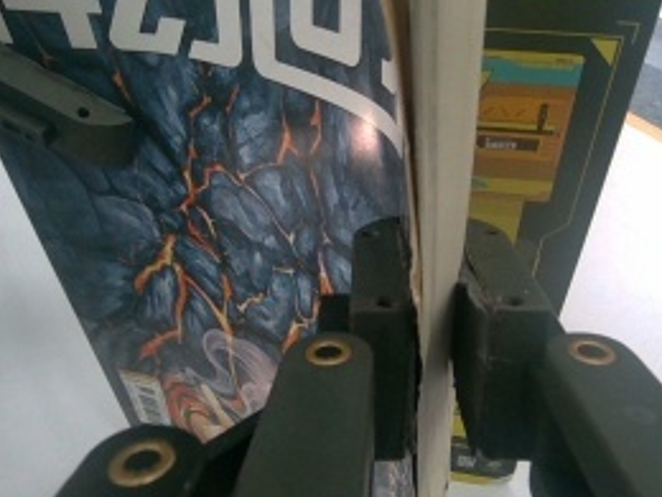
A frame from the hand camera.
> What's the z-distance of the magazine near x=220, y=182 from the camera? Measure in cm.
Approximately 16.6 cm.
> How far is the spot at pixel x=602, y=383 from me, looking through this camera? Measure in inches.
Somewhere near 2.4 in.
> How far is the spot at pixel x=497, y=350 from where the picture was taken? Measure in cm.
I'd say 7.4 cm.
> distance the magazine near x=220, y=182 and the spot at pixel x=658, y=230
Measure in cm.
The distance is about 31.5 cm.
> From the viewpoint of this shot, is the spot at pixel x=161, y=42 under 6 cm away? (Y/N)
N
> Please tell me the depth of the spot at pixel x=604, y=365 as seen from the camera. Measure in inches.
Roughly 2.6 in from the viewpoint.
